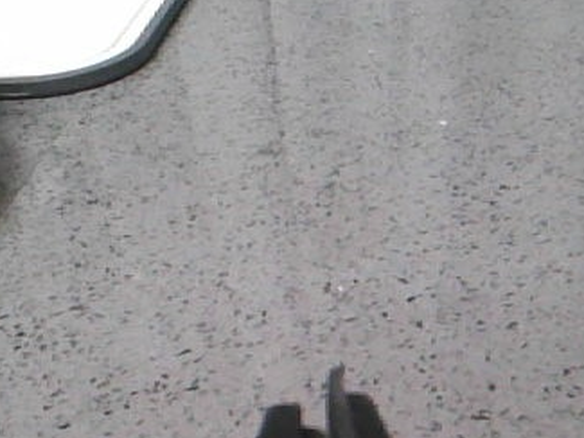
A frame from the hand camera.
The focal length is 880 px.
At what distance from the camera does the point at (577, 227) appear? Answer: 262 mm
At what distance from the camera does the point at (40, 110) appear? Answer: 369 mm
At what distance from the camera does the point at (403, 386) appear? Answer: 211 mm
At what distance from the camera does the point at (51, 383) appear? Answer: 223 mm
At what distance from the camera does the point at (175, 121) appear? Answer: 350 mm
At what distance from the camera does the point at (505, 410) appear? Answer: 201 mm
